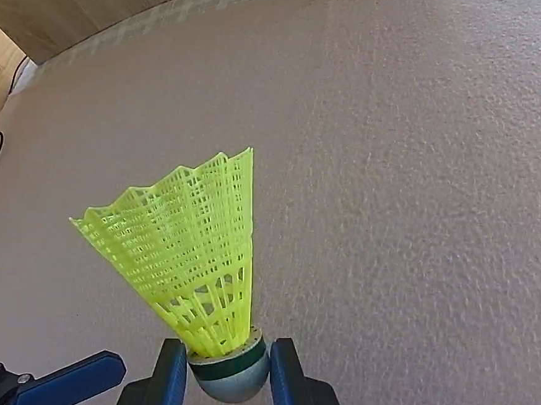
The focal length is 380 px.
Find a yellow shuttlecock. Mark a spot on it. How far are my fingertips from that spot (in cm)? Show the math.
Where the fingertips would meet: pixel (230, 355), depth ≈ 12.9 cm
Yellow shuttlecock: pixel (178, 237), depth ≈ 10.6 cm
Forward = object depth − fingertip depth = 10.6 − 12.9 = -2.3 cm
Right of the fingertips ≈ -1.5 cm
Down from the fingertips ≈ -4.0 cm
Distance = √(forward² + right² + down²) = √((-2.3)² + (-1.5)² + (-4.0)²) = 4.9 cm
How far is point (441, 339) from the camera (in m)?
0.136
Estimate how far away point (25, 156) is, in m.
0.400
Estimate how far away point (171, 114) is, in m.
0.270
